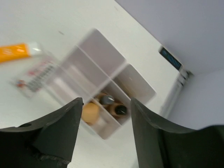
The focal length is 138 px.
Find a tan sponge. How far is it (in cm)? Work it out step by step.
Position in the image: (90, 112)
Opposite edges: (89, 124), (92, 102)
Apparent span = sqrt((92 - 89)^2 + (124 - 102)^2) = 22 px
Physical span ≈ 5.0 cm
Depth = focal length * physical span / apparent span = 138 * 5.0 / 22 = 31.4 cm
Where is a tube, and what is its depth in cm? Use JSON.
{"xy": [15, 52], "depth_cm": 32.3}
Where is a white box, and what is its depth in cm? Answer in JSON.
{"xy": [101, 45], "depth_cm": 28.4}
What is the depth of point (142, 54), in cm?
46.7
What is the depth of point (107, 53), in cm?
28.9
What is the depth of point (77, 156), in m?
0.346
